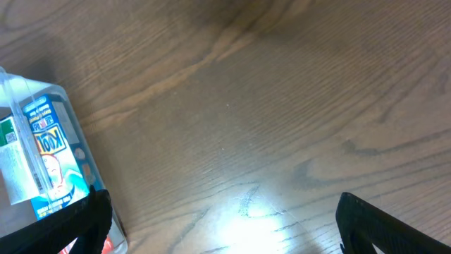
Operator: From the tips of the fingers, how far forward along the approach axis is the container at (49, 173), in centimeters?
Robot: Roughly 20.6 cm.
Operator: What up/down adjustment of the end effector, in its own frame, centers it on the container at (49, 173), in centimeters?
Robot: It's 13.5 cm down.
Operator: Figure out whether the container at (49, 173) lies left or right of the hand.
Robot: Left, that's it.
